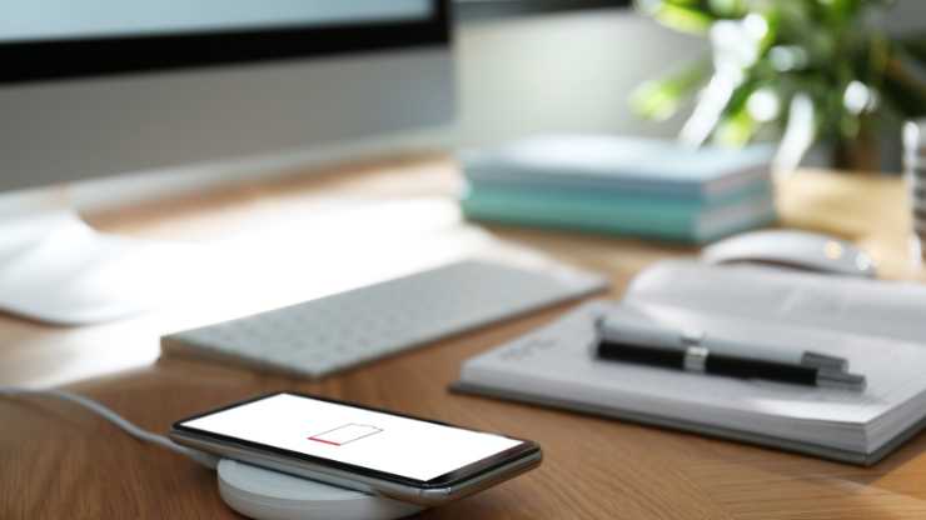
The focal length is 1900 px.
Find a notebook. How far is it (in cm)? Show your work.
Pixel: (618, 165)
Edges: (461, 160), (768, 170)
Span in the image = sqrt((768 - 461)**2 + (170 - 160)**2) = 307 px
Actual span ~ 21.5 cm
Distance = focal length * actual span / span in the image = 1900 * 21.5 / 307 = 133.1 cm
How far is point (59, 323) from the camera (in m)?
1.054
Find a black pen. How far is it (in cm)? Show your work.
Pixel: (727, 364)
Edges: (597, 349), (862, 381)
Span in the image = sqrt((862 - 597)**2 + (381 - 349)**2) = 267 px
Actual span ~ 12.6 cm
Distance = focal length * actual span / span in the image = 1900 * 12.6 / 267 = 89.7 cm
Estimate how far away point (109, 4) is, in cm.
104.3
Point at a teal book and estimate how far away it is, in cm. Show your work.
Pixel: (623, 213)
Edges: (461, 205), (773, 218)
Span in the image = sqrt((773 - 461)**2 + (218 - 205)**2) = 312 px
Actual span ~ 21.3 cm
Distance = focal length * actual span / span in the image = 1900 * 21.3 / 312 = 129.7 cm
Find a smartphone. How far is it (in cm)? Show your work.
Pixel: (358, 448)
Edges: (175, 423), (538, 465)
Span in the image = sqrt((538 - 175)**2 + (465 - 423)**2) = 365 px
Actual span ~ 15.5 cm
Distance = focal length * actual span / span in the image = 1900 * 15.5 / 365 = 80.7 cm
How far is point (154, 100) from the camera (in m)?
1.074
